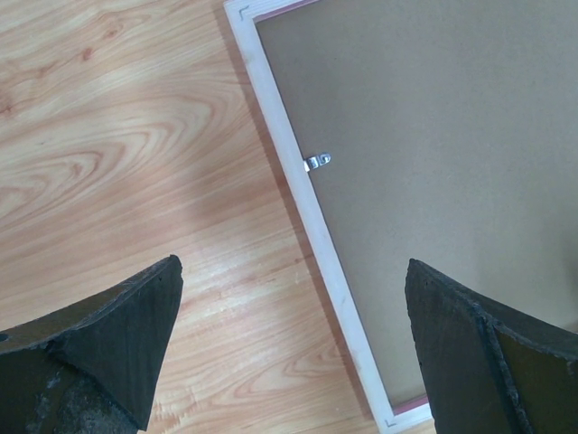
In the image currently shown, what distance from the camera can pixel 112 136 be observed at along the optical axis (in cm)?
27.4

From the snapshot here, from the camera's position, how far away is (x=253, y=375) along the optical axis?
30.8 cm

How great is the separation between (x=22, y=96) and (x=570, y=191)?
0.410 m

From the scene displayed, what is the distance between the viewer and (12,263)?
0.282 meters

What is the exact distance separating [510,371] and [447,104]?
24.9 cm

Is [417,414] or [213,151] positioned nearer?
[213,151]

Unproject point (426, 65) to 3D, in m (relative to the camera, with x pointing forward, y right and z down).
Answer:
(0.281, 0.100, -0.110)

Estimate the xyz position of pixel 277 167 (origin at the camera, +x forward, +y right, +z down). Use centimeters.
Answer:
(28.5, -0.8, -3.6)

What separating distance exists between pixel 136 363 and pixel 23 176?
231 millimetres

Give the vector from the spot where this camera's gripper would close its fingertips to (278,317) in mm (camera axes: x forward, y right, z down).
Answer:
(153, -9, 59)

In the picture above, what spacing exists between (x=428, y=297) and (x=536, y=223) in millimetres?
239

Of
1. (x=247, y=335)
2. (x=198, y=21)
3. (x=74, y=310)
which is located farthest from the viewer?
(x=247, y=335)

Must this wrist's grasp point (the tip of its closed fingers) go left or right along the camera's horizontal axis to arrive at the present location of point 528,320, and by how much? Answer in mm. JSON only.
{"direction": "right", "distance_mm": 55}

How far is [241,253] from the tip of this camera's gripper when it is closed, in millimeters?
148

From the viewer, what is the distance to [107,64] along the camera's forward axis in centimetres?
26.6

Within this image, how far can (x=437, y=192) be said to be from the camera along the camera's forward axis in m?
0.295

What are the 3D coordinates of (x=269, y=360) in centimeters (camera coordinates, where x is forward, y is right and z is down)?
(30.7, -1.5, 11.3)

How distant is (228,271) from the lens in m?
0.294

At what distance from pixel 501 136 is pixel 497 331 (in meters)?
0.255

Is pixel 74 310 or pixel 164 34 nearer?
pixel 74 310

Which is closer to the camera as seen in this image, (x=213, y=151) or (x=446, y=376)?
(x=446, y=376)

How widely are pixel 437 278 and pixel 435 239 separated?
0.639 ft

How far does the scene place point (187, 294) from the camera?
11.60 inches

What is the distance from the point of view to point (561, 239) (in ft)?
1.011

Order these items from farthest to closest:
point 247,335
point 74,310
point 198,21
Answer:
point 247,335, point 198,21, point 74,310

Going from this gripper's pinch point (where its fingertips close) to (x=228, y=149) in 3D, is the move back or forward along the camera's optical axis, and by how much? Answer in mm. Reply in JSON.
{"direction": "forward", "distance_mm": 131}

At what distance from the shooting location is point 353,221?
29.5cm
